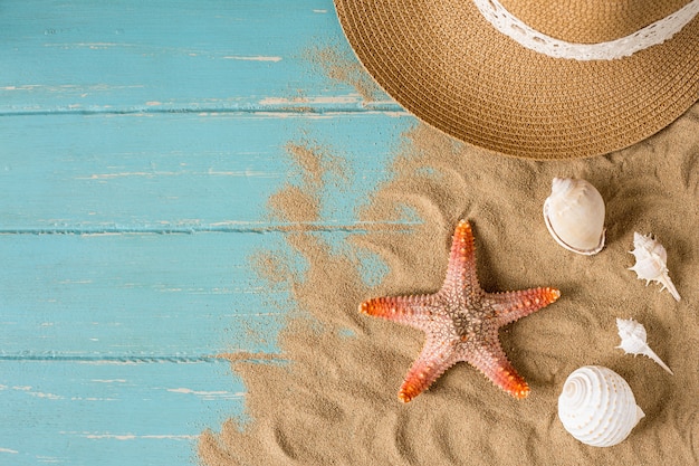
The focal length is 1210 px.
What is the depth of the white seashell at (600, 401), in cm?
86.4
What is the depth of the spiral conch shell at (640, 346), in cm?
88.5
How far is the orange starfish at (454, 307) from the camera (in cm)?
88.1
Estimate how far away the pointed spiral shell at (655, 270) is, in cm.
88.3
